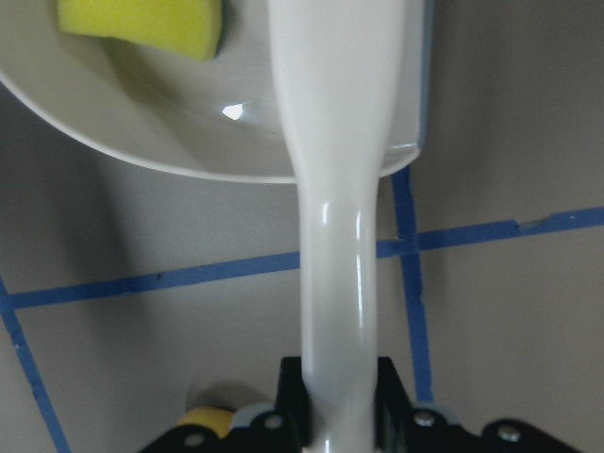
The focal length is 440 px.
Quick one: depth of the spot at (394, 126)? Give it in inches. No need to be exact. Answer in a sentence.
The camera is separated from the spot at (394, 126) by 7 inches.
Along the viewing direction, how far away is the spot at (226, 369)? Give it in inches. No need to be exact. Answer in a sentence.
The estimated depth of the spot at (226, 369) from the camera is 10 inches.
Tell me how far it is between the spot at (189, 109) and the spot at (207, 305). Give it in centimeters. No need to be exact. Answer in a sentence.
Between the spot at (189, 109) and the spot at (207, 305), the distance is 11 centimeters.
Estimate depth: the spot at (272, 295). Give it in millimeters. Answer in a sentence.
The distance from the camera to the spot at (272, 295) is 244 millimeters.
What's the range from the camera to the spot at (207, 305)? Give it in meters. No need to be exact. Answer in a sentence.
The range from the camera to the spot at (207, 305) is 0.25 meters.
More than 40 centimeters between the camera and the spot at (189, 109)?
no
